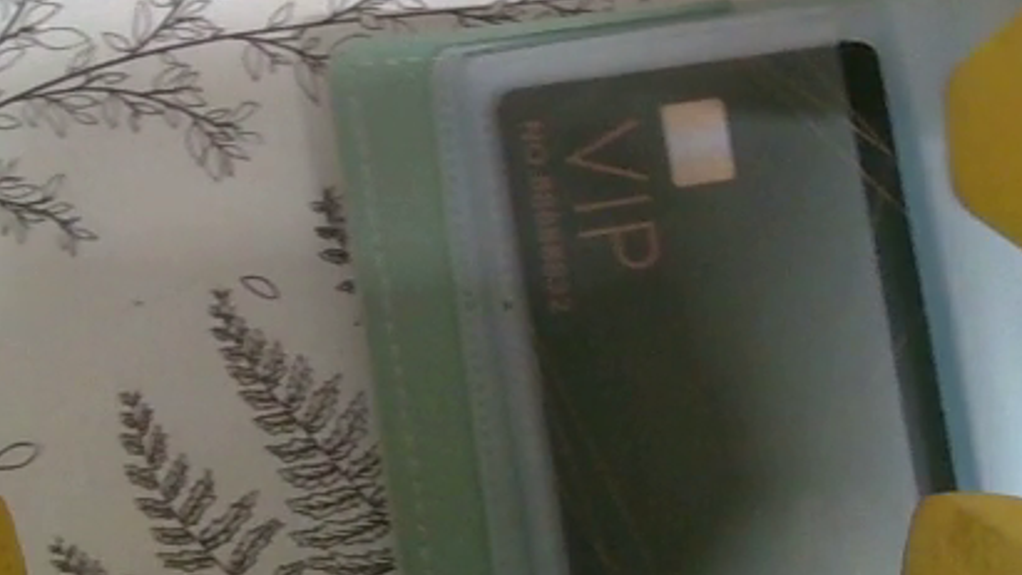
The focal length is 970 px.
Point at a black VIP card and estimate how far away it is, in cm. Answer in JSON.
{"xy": [712, 237], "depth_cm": 12.8}
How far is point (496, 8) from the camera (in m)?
0.14
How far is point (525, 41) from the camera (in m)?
0.13
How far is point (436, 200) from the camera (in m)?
0.12
